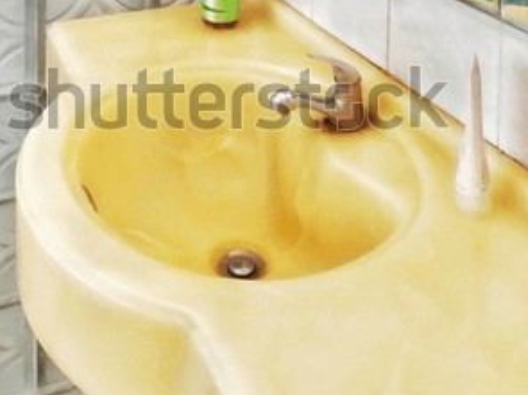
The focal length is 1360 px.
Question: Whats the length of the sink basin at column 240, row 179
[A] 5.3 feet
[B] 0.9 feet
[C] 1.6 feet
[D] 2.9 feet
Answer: C

